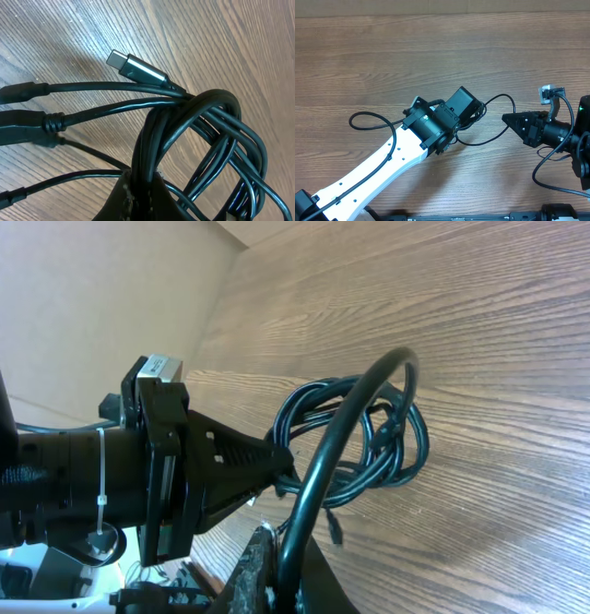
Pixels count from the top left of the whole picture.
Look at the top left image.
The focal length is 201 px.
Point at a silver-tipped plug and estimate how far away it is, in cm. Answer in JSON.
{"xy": [134, 67], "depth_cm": 9.5}
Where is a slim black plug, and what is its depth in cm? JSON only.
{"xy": [15, 93], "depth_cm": 10.6}
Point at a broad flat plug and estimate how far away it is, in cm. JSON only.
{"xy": [5, 127], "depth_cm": 10.3}
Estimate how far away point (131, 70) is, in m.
0.096
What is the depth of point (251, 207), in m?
0.131
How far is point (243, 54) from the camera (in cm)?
31.9
